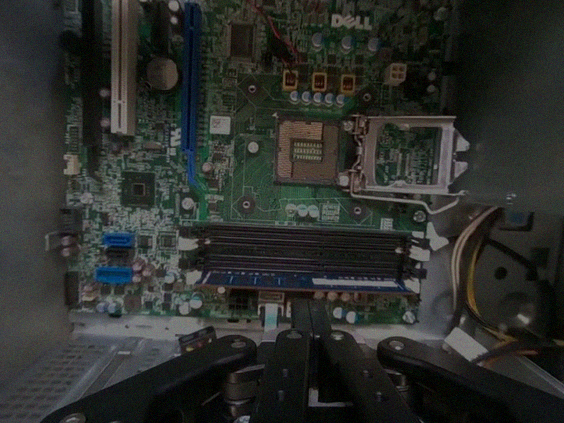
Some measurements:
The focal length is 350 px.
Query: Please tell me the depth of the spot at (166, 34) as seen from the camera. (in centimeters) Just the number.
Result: 21.4
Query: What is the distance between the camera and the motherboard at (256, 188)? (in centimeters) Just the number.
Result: 23.1
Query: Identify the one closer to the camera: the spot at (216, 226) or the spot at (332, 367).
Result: spot at (332, 367)
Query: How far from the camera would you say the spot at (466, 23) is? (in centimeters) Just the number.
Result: 21.9
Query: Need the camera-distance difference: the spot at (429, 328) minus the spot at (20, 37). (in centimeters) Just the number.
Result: 7.2
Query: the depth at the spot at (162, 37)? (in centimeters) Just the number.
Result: 21.4
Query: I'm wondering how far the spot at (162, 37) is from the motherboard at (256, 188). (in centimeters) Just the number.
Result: 11.0
